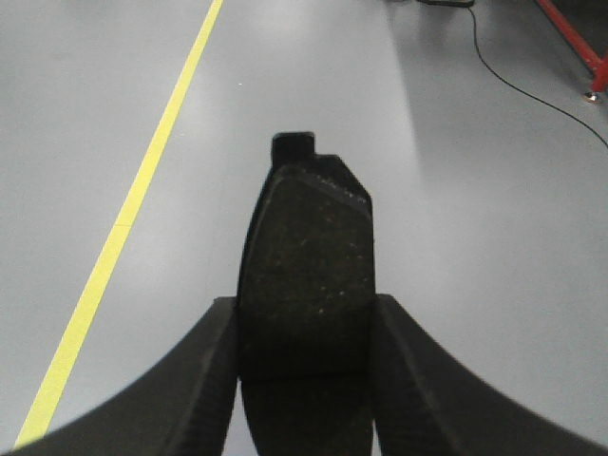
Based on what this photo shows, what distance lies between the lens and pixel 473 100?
2.106 meters

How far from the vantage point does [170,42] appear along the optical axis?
7.593 ft

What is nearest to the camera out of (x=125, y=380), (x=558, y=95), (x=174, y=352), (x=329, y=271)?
(x=174, y=352)

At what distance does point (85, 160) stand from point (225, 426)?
5.698 ft

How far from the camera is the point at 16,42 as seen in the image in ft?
7.334

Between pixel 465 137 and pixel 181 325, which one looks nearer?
pixel 181 325

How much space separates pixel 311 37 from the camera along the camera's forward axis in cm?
245.2

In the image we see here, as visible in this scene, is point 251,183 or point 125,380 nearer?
point 125,380

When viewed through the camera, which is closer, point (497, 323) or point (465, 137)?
point (497, 323)

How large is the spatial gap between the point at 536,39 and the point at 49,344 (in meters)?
2.705

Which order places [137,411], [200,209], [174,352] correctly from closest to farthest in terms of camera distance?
[137,411]
[174,352]
[200,209]

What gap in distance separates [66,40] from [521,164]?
2.124m

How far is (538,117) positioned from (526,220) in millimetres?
688

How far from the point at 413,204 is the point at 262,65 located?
42.26 inches

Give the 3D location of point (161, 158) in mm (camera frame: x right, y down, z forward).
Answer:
(-506, -198, 1701)

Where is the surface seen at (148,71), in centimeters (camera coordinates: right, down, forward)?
(-68.4, -63.1, 210.7)

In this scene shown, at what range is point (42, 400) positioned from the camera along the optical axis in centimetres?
108.3

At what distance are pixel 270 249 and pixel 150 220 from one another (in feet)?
4.742

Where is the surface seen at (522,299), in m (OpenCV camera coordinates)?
(0.627, 0.248, 1.347)

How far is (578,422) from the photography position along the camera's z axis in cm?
110.3

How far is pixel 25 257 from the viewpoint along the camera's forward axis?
4.425 ft

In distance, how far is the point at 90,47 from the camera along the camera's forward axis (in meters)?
2.242

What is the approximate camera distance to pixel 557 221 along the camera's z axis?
5.180ft
